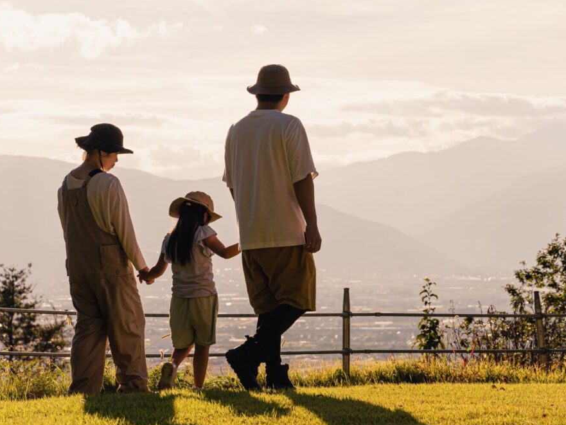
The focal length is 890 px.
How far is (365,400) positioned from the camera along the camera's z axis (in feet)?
21.0

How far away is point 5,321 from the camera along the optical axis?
142ft

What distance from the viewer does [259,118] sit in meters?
6.24

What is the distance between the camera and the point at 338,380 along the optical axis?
8974 millimetres

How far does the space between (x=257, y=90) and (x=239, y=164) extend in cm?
54

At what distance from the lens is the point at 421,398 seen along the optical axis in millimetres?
6705

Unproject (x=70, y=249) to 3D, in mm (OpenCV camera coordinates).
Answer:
(-1534, 265, 6408)

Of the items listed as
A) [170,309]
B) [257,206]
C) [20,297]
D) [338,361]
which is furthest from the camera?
[20,297]

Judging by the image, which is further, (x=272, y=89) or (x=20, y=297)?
(x=20, y=297)

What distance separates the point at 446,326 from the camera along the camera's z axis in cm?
1227

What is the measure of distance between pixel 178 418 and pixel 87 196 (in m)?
1.81

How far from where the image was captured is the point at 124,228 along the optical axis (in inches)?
249

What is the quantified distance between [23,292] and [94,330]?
1718 inches

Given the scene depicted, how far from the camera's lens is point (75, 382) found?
258 inches

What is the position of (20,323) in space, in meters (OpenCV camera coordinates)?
(-13.46, 5.66, 45.35)

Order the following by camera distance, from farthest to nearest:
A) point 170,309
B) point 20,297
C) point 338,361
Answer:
1. point 20,297
2. point 338,361
3. point 170,309

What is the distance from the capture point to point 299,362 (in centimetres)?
983

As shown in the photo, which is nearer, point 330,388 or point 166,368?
point 166,368

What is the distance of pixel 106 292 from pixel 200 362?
3.99 feet

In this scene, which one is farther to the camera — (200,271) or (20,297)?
(20,297)

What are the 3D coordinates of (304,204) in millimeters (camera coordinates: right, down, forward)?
(148, -52, 6005)

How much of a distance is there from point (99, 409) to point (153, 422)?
578mm

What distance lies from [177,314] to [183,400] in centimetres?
123
